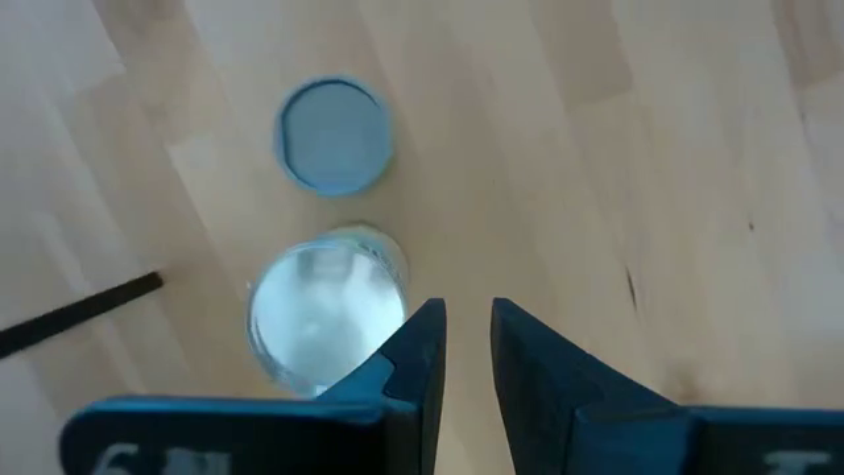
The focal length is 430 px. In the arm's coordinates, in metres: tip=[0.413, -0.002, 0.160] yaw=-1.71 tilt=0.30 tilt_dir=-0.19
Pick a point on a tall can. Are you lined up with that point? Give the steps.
Tall can: pixel (323, 317)
Where the gripper would land: (438, 259)
Gap right in the image: about -0.052 m
Gap up in the image: about -0.016 m
Image right, in the arm's axes = (cos(yaw), sin(yaw)) = (cos(-1.71), sin(-1.71)) = (-0.139, -0.990)
Image up, in the arm's axes = (-sin(yaw), cos(yaw)) = (0.990, -0.139)
Move = gap right * image right + gap up * image up = -0.052 * (-0.139, -0.990) + (-0.016) * (0.990, -0.139) = (-0.009, 0.054) m
Target = tip + move = (0.413, -0.002) + (-0.009, 0.054) = (0.404, 0.052) m
Distance to move = sqrt((-0.009)^2 + 0.054^2) = 0.055 m
Lined up (within 0.02 m)? 0.055 >= 0.02, so no
